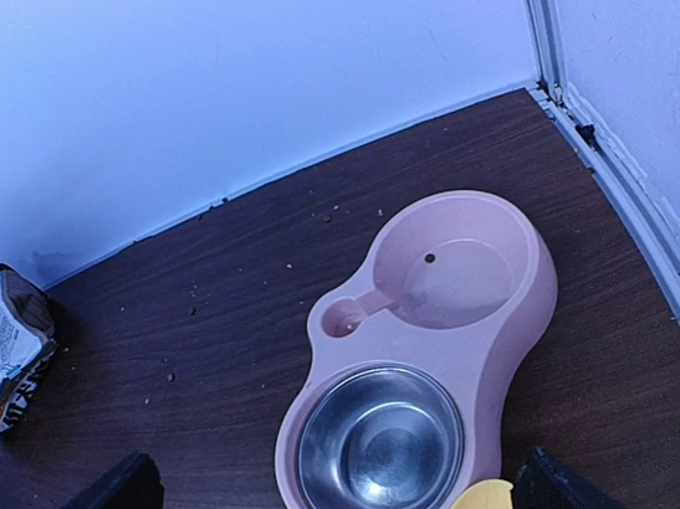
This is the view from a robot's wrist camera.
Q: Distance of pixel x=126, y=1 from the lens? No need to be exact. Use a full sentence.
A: Measured from the camera, pixel x=126, y=1 is 390 mm away.
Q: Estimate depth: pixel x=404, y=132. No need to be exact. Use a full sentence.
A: Pixel x=404, y=132 has a depth from the camera of 514 mm.
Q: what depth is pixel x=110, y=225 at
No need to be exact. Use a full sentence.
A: From where the picture was taken, pixel x=110, y=225 is about 646 mm away.
